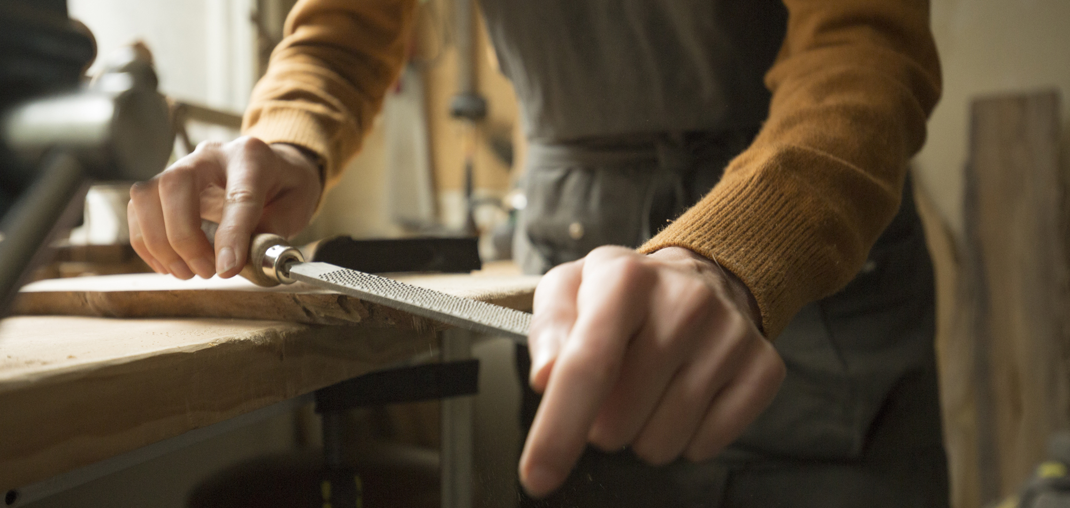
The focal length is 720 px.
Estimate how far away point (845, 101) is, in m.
0.584
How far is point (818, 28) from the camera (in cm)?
65.1
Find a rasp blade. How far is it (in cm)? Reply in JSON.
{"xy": [418, 300], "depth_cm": 45.6}
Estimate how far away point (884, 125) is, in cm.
58.6
